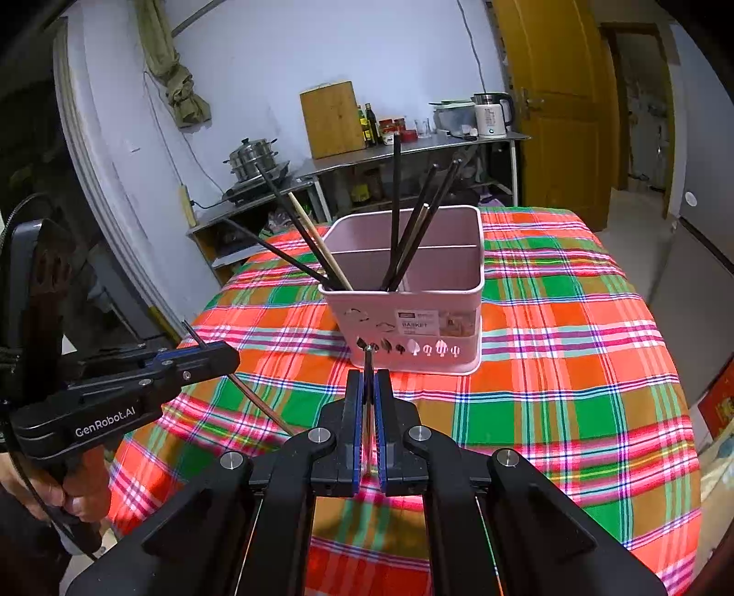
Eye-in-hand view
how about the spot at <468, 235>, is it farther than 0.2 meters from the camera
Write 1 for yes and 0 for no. 1
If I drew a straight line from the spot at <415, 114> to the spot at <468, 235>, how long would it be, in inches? 61.5 inches or so.
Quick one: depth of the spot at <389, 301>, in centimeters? Close to 23.6 centimeters.
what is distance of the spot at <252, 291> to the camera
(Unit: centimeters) I'd estimate 49.2 centimeters.
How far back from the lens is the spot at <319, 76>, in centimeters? About 121.4 centimeters.
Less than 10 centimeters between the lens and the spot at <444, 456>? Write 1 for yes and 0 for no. 1
